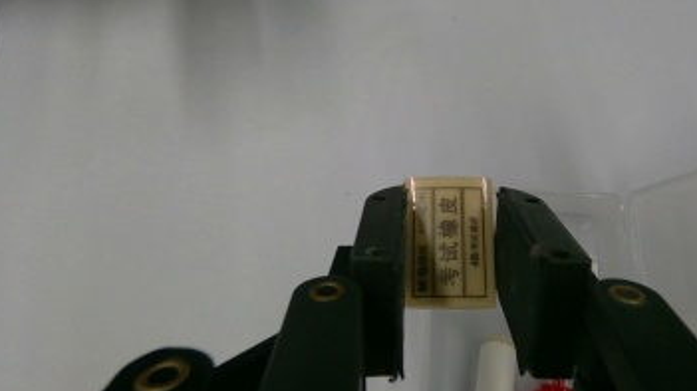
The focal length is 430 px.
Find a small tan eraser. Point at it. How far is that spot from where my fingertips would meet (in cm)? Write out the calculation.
Where the fingertips would meet: pixel (442, 215), depth: about 11.2 cm
Small tan eraser: pixel (451, 282), depth: about 8.5 cm
Ahead = object depth - fingertip depth = 8.5 - 11.2 = -2.7 cm
Right of the fingertips: about 0.0 cm
Down from the fingertips: about 1.2 cm
Straight-line distance = sqrt(ahead^2 + right^2 + down^2) = sqrt((-2.7)^2 + 0.0^2 + 1.2^2) = 3.0 cm
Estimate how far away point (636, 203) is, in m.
0.18
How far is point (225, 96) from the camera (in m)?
0.20
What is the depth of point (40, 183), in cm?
18.5
